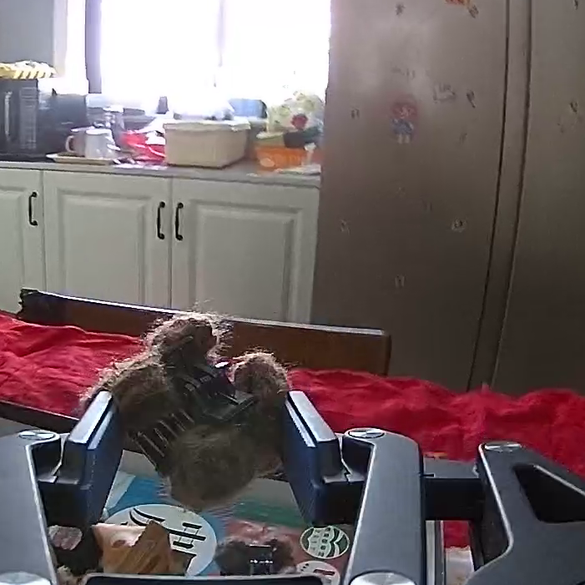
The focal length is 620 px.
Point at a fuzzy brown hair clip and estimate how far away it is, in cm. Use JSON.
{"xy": [204, 421], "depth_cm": 13.1}
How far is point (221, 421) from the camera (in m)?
0.132
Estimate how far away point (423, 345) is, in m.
1.351
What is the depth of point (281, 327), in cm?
67.9
